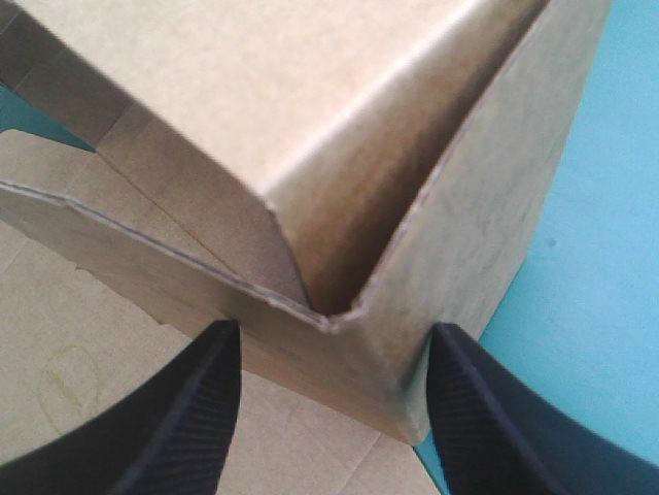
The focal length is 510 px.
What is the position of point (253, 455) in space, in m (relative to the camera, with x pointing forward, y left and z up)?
(0.260, 0.038, -0.118)

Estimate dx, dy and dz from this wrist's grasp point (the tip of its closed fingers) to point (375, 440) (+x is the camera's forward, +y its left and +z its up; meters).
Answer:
(0.121, -0.021, -0.071)

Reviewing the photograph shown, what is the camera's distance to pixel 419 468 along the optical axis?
0.765 feet

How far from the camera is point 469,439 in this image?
92 mm

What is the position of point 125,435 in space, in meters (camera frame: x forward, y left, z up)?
(0.072, 0.029, -0.030)

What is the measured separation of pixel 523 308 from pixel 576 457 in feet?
0.60

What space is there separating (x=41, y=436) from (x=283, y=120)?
32.0 cm

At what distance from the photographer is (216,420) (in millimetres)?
101

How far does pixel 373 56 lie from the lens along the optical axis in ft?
0.24

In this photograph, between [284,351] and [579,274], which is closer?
[284,351]

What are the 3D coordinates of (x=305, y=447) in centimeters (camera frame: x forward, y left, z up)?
(25.3, 1.1, -11.0)

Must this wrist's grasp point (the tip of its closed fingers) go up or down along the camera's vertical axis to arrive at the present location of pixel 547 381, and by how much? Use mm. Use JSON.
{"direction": "down", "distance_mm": 38}

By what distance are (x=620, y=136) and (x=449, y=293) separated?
18.0 centimetres

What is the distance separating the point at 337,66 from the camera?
0.07 metres

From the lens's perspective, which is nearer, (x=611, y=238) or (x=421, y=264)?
(x=421, y=264)

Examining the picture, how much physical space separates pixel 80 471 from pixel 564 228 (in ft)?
0.77

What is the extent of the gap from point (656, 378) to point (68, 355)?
316 mm

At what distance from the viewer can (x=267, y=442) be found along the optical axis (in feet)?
0.85

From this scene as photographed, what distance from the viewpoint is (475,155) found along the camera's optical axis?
86 mm

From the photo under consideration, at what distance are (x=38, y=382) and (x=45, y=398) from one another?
12mm

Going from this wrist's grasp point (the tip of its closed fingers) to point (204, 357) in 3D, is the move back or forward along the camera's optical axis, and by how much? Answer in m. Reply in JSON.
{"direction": "back", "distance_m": 0.025}

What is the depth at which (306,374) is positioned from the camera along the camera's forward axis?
0.15 m

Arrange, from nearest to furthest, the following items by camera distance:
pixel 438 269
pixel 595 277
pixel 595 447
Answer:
1. pixel 595 447
2. pixel 438 269
3. pixel 595 277

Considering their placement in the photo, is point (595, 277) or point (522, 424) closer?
point (522, 424)

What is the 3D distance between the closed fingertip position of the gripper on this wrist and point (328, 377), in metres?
0.01

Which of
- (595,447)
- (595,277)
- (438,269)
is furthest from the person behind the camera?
(595,277)

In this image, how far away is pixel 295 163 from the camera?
68mm
